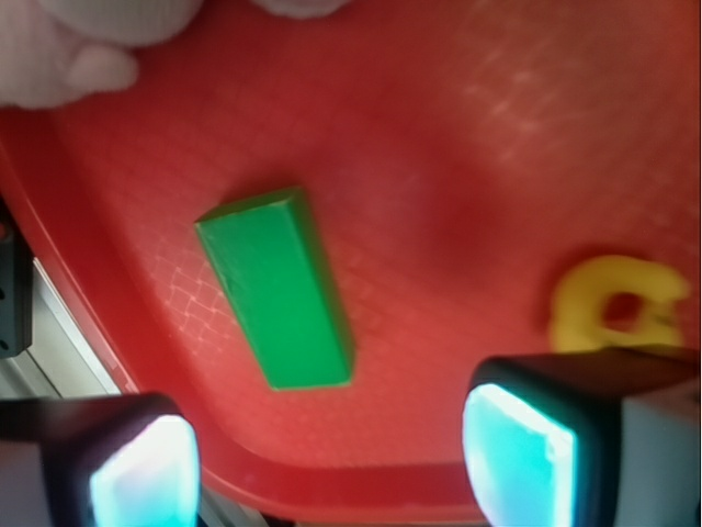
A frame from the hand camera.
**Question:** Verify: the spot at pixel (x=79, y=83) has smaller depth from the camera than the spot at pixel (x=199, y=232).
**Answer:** Yes

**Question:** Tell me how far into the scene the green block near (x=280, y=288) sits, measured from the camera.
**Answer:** 101 millimetres

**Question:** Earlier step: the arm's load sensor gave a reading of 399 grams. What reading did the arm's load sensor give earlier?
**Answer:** The load sensor gave a reading of 399 grams.

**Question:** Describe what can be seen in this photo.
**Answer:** A green rectangular block lies on a red tray with a raised rim, and a curved yellow object sits to its right. Pale, soft-looking objects are partly visible at the top left. Two gripper fingers with bright, glowing bluish tips reach in from the bottom corners.

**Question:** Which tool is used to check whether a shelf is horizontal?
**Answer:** A spirit level

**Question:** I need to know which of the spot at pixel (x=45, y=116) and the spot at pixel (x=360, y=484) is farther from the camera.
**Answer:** The spot at pixel (x=360, y=484)

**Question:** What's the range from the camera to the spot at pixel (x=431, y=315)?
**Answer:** 113 millimetres

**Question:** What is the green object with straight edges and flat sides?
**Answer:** A rectangular block

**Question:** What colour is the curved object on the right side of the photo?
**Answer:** The curved object on the right is yellow.

